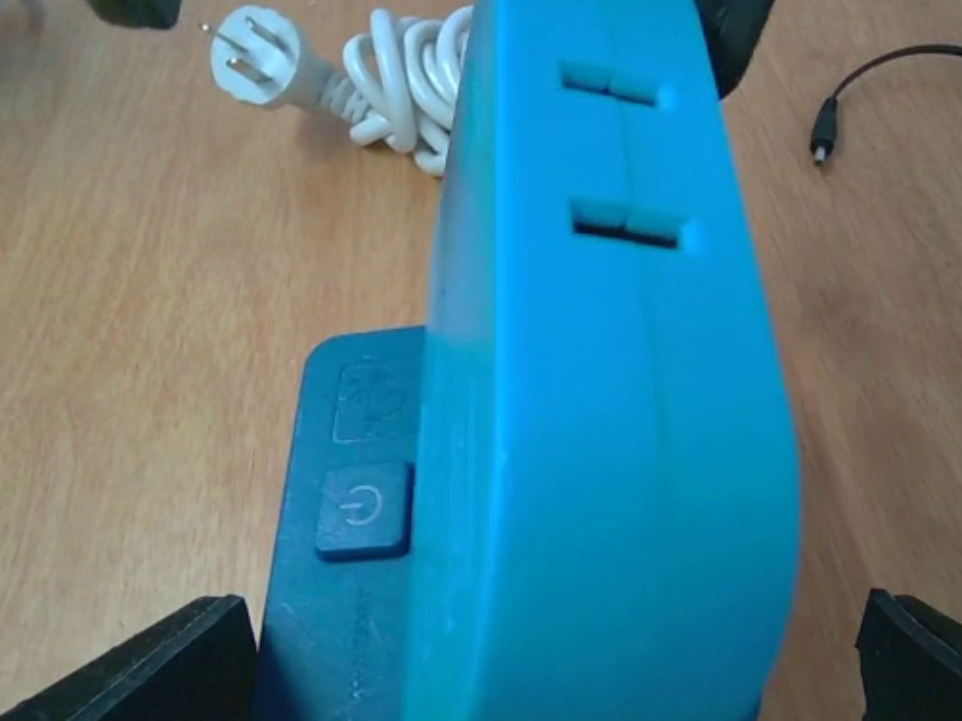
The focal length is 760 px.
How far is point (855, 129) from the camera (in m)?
0.265
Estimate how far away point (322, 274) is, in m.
0.250
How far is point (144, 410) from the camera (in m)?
0.225
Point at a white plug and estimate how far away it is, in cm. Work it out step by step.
Pixel: (262, 62)
Opposite edges: (210, 51), (330, 64)
Apparent size = √((330 − 210)² + (64 − 51)²) = 121 px
True size ≈ 4.2 cm
Depth = focal length × true size / apparent size = 760 × 4.2 / 121 = 26.4 cm
